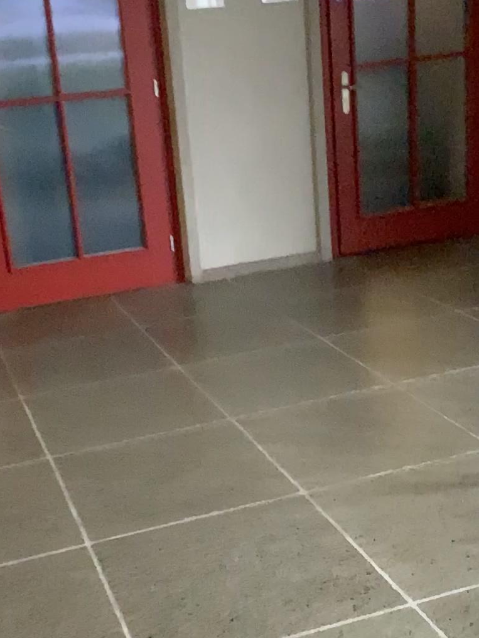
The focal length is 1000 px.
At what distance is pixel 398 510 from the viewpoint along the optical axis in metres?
2.97

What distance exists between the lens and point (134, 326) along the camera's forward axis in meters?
4.90

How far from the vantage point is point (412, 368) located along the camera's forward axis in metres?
4.09

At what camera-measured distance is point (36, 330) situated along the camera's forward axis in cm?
494

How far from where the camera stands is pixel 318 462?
131 inches

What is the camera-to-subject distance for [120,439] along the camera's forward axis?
11.9 feet

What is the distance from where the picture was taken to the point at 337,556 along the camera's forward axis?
275cm

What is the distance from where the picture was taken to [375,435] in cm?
350

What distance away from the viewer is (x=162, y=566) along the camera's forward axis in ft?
9.08
